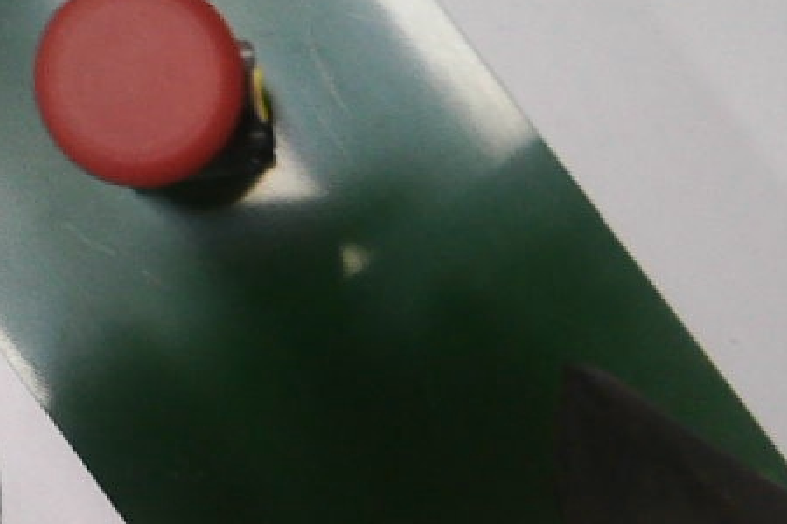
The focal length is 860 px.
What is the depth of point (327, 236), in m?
0.228
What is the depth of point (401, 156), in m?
0.228
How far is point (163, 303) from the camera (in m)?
0.229
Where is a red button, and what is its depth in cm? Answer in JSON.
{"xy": [139, 60], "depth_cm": 12.5}
